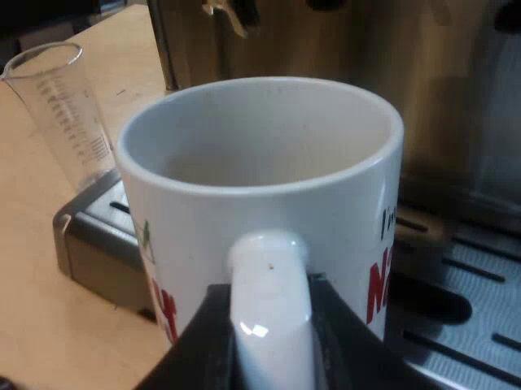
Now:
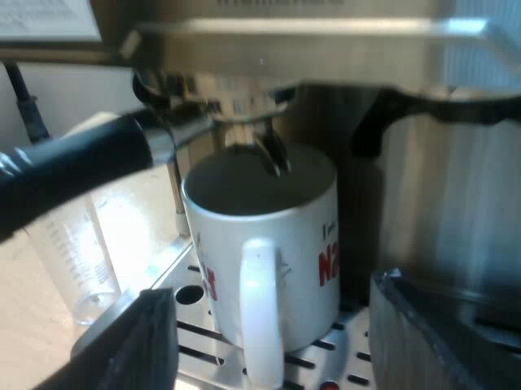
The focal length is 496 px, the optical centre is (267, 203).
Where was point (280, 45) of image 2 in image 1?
out of view
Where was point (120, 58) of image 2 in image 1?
out of view
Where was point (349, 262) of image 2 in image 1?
hidden
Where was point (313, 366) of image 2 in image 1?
hidden
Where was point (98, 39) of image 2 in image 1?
out of view
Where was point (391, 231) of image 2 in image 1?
hidden
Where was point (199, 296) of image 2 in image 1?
hidden
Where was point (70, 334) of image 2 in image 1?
hidden
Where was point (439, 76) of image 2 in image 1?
out of view
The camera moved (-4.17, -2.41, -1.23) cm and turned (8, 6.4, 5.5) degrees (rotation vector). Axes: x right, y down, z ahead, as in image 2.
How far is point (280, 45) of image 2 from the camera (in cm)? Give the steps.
Match in image 1: out of view, so can't triangulate
Depth ≈ 15.0 cm
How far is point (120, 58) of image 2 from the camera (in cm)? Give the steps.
Match in image 1: out of view, so can't triangulate
Depth ≈ 18.0 cm
